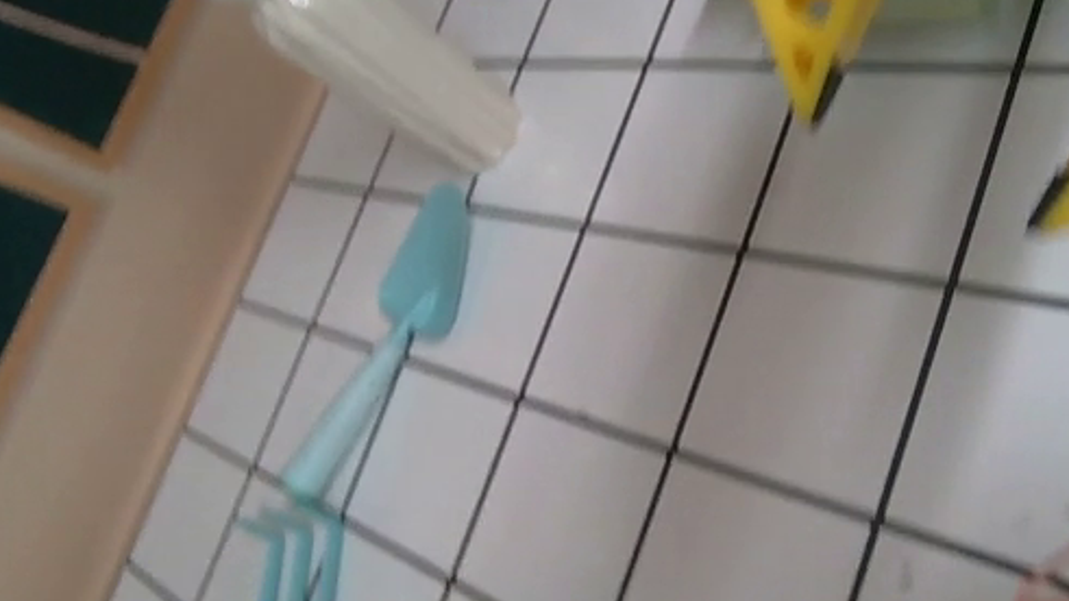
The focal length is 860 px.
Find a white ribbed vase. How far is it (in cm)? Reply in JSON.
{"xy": [318, 7], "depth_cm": 40.9}
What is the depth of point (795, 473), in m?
0.360
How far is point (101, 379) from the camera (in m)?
0.603
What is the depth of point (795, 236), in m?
0.396
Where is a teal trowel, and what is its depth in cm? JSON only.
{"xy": [419, 290], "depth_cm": 51.5}
